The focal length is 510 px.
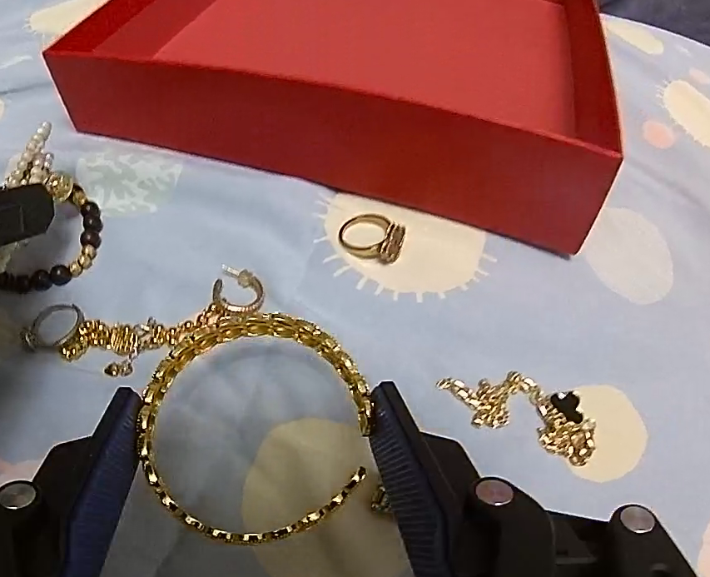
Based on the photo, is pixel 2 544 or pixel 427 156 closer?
pixel 2 544

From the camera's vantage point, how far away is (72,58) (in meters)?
0.177

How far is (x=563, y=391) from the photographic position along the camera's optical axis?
6.20 inches

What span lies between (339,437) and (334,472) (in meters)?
0.011

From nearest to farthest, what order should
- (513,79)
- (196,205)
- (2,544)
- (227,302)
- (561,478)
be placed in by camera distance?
(2,544) → (561,478) → (227,302) → (196,205) → (513,79)

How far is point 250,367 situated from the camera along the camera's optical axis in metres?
0.157

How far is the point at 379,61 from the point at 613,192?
0.137 metres

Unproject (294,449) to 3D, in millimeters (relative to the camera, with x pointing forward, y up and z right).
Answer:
(143, -47, -16)

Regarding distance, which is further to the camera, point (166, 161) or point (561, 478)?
point (166, 161)

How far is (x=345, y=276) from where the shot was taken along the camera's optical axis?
0.178 m

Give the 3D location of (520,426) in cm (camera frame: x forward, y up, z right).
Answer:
(15.1, -4.3, 5.3)

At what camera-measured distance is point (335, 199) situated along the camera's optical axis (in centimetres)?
19.8

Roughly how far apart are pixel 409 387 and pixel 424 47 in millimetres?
197

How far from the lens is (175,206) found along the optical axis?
0.192m

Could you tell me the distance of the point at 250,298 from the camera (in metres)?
0.170

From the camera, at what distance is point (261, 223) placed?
0.189 metres

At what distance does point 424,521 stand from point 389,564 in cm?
5.7
